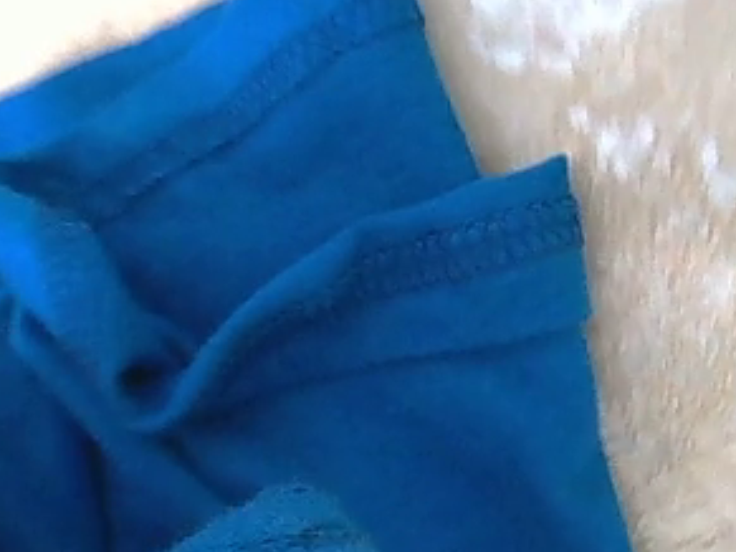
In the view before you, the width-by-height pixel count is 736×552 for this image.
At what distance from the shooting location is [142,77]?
18.0 centimetres

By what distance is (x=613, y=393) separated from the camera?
14.8 cm

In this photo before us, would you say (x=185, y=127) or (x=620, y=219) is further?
(x=185, y=127)

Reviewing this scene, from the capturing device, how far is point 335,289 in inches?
6.14

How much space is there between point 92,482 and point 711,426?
0.107 m

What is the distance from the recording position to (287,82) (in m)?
0.163

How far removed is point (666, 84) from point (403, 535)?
3.06 inches

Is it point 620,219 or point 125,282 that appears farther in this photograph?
point 125,282

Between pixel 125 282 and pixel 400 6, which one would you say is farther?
pixel 125 282

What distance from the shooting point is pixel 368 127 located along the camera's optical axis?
0.519 feet

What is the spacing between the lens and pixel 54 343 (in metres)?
0.175

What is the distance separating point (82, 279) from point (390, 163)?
2.23 inches

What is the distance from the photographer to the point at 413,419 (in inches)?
6.15

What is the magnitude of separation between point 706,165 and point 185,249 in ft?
0.280

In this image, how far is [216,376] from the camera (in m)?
0.163

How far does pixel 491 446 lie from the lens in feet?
0.497

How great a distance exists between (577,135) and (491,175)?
1.4 centimetres

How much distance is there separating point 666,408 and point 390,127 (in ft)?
0.194

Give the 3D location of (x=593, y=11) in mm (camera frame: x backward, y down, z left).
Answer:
(-146, -38, -32)

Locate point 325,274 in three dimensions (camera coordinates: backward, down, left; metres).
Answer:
(-0.155, 0.000, 0.007)

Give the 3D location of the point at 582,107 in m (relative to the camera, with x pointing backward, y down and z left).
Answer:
(-0.148, -0.024, -0.031)
